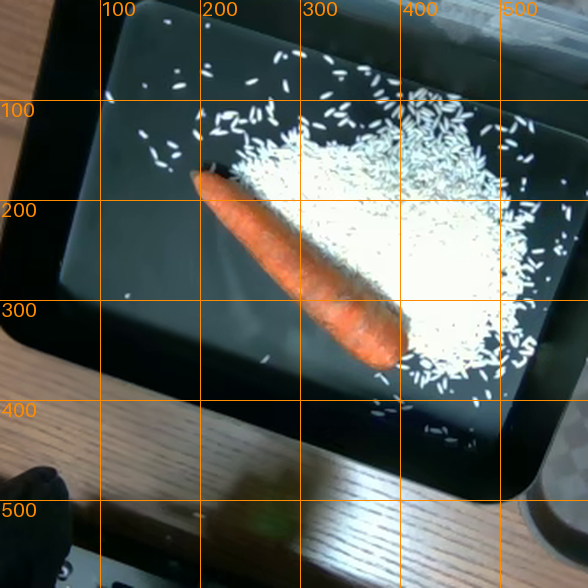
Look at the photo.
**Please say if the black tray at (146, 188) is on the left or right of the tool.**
left

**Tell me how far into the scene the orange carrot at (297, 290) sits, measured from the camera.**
approximately 10.7 inches

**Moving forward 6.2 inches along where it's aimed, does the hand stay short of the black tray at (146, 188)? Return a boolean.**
true

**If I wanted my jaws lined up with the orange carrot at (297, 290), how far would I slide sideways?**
0.7 inches to the left

